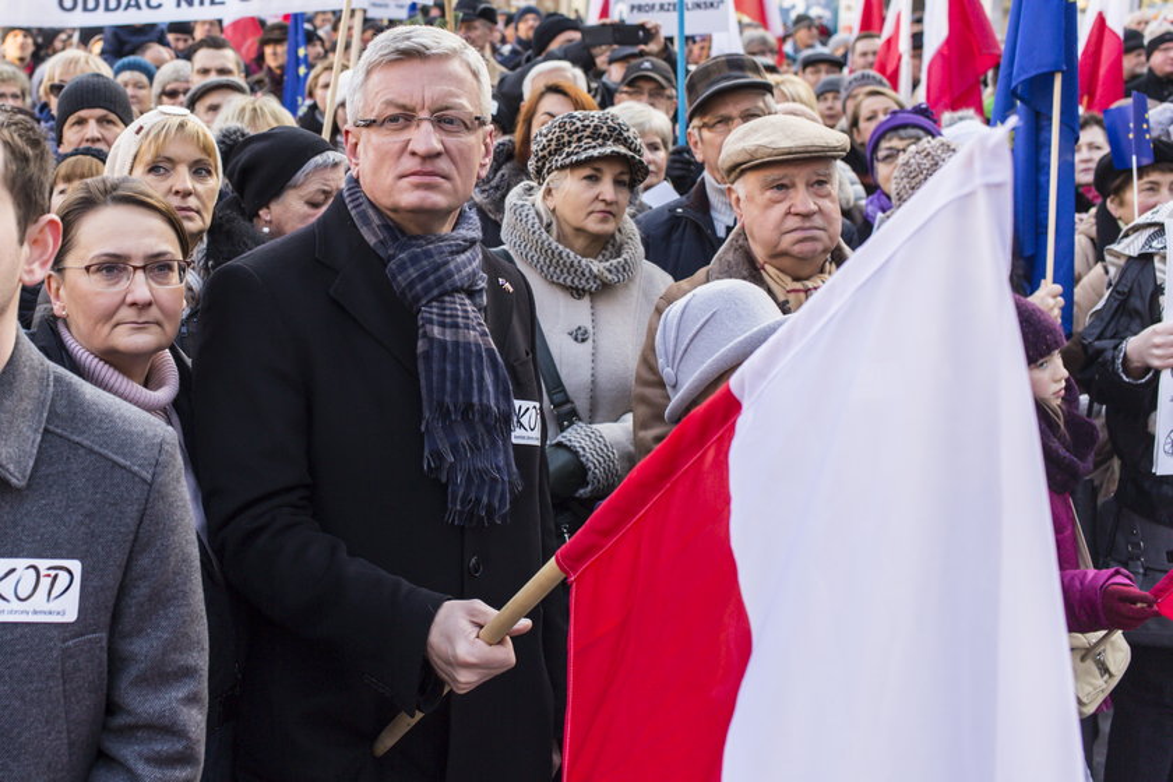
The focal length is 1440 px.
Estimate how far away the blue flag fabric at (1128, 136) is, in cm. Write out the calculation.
Edges: (1122, 100), (1132, 169)
Physical size ≈ 26.7 cm
Size in pixels = √((1132 - 1122)² + (169 - 100)²) = 70 px
Distance = focal length · physical size / size in pixels = 1440 · 26.7 / 70 = 549.3 cm
